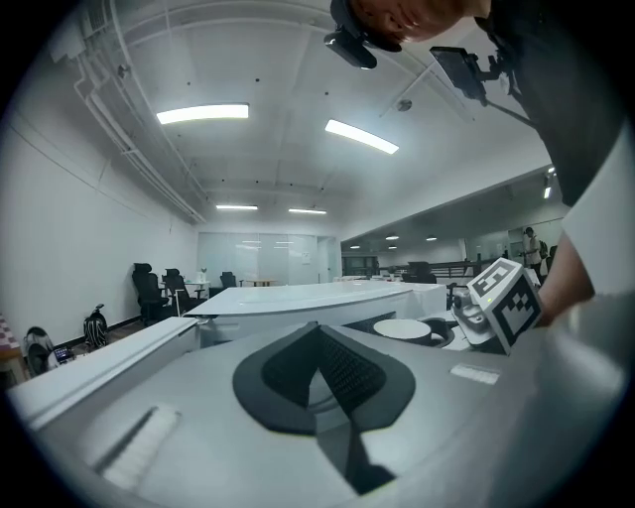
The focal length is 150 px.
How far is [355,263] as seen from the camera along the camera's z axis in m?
6.281

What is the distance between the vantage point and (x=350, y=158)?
140.50 inches

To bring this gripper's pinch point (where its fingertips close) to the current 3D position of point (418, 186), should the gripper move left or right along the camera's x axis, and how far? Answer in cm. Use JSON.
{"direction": "right", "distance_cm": 233.8}

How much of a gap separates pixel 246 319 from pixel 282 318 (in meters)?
0.046

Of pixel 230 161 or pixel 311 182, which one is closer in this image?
pixel 230 161

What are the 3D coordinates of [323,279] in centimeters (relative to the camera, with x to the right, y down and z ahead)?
(24.5, 115.0, 622.1)

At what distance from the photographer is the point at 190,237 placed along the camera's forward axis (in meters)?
4.362

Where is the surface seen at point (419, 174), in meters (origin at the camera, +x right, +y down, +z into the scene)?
(2.342, -1.810, 2.860)

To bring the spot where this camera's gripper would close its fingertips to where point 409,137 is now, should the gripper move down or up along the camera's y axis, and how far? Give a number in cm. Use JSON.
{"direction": "up", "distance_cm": 260.4}

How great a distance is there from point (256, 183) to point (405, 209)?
15.149ft

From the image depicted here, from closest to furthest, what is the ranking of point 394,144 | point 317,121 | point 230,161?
point 394,144, point 317,121, point 230,161

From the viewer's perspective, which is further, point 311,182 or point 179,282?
point 311,182

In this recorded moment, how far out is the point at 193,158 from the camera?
112.79 inches

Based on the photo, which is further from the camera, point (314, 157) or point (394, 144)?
point (314, 157)

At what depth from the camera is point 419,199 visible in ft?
9.898

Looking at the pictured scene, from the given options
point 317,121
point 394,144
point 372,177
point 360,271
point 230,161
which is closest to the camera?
point 394,144

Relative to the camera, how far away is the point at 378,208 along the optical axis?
4.366 m

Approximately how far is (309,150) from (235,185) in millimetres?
2848

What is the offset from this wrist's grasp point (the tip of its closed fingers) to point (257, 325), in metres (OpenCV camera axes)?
(-0.085, 0.040, 0.061)

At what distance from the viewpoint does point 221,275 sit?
4.900 metres

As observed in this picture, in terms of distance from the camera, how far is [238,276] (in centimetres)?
511.7

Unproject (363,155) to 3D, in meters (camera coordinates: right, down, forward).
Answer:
(1.182, -2.520, 3.415)

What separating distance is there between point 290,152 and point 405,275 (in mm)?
3682

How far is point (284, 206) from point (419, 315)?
6267mm

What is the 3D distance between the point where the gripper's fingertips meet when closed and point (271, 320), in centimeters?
10.3

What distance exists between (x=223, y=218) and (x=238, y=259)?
170.8cm

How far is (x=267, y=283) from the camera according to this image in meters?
4.895
